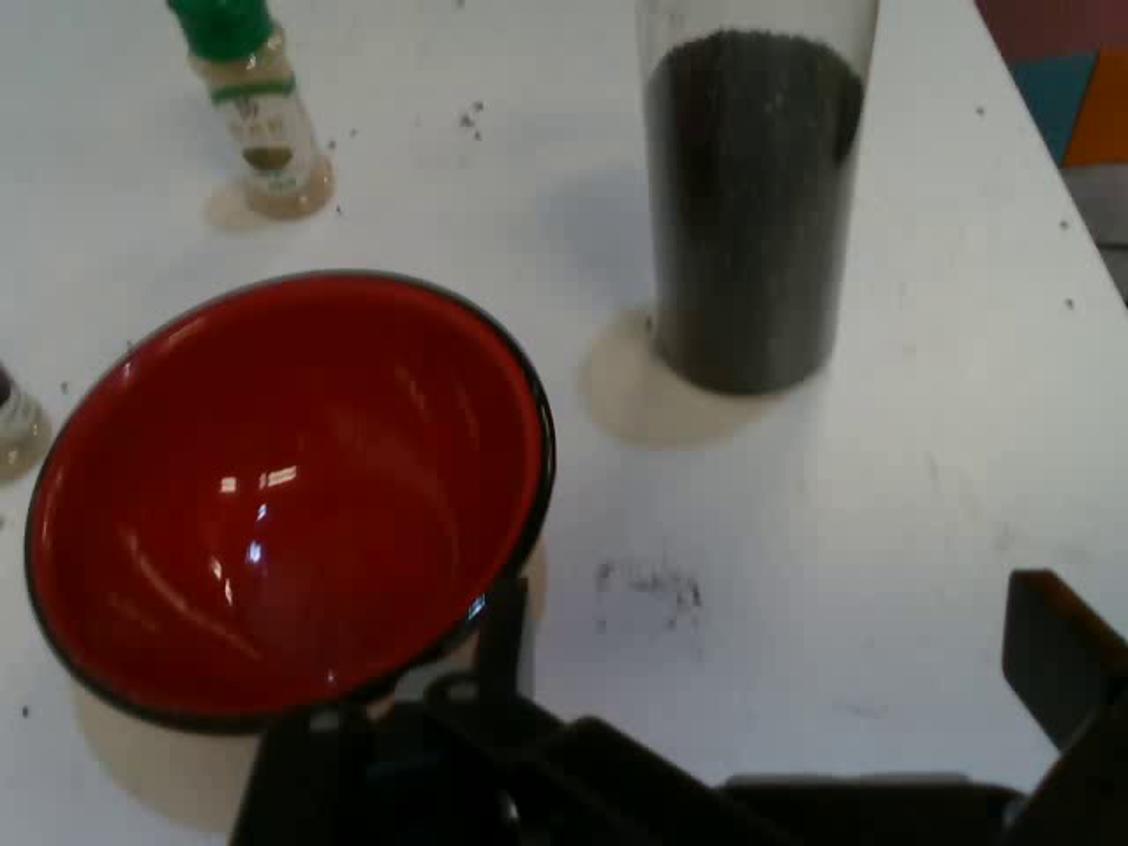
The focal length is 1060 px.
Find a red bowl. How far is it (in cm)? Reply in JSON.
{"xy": [267, 512], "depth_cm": 36.9}
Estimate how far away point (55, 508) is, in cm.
31.7
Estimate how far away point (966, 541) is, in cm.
33.5
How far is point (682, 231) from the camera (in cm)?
32.9
